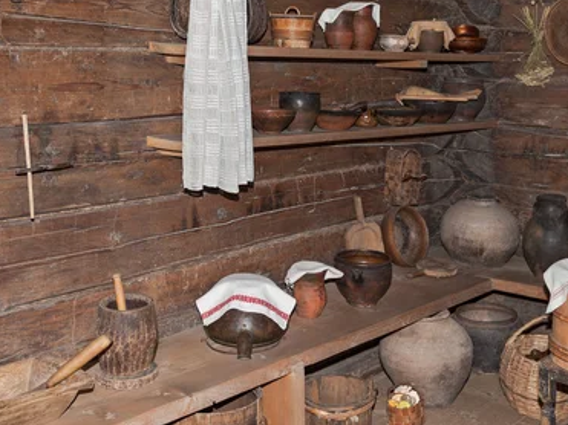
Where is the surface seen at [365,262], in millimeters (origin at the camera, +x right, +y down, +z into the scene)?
(409, 250, 4327)

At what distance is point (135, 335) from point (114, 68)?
42.8 inches

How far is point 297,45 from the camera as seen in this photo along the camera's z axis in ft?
12.7

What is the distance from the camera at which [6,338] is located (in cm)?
331

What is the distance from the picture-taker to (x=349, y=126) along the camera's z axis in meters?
4.20

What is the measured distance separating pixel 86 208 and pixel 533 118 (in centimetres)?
282

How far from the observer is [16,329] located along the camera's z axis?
3333 millimetres

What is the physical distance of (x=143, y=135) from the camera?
3674 millimetres

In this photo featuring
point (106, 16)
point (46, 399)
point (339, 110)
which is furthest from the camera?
point (339, 110)

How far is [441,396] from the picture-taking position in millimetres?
4515

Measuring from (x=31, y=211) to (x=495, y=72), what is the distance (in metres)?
3.08

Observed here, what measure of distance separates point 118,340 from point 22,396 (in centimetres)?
45

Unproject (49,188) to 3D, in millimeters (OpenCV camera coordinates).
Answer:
(-900, -93, 3373)

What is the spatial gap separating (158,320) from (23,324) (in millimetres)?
651

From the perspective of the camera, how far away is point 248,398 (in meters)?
3.70

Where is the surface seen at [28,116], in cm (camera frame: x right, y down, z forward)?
(-95, -36, 326)

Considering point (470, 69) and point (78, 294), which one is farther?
point (470, 69)

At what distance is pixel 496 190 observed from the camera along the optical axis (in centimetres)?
531

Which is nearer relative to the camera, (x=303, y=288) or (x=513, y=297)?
(x=303, y=288)

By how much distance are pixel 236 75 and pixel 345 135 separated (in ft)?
2.61

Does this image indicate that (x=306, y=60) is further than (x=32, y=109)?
Yes

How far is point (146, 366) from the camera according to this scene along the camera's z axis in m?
3.32

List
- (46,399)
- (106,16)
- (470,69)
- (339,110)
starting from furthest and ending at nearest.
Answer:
1. (470,69)
2. (339,110)
3. (106,16)
4. (46,399)
